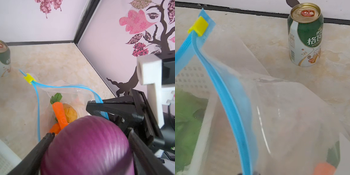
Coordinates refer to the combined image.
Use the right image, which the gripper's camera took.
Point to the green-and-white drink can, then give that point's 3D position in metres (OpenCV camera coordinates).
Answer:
(305,35), at (0.077, -0.089, 0.370)

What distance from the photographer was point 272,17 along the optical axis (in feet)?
1.81

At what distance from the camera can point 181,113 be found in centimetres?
30.6

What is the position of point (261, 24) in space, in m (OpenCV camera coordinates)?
(-0.004, -0.160, 0.541)

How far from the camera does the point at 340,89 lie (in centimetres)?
40.6

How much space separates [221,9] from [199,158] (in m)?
0.48

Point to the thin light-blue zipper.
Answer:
(226, 95)

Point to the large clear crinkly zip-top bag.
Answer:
(295, 120)

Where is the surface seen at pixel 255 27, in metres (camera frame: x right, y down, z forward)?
(-0.020, -0.152, 0.538)

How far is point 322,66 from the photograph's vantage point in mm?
440

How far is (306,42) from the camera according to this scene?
0.38m

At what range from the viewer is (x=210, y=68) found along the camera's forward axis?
0.10 metres

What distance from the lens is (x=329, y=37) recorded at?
483mm

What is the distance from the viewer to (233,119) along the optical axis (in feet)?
0.29
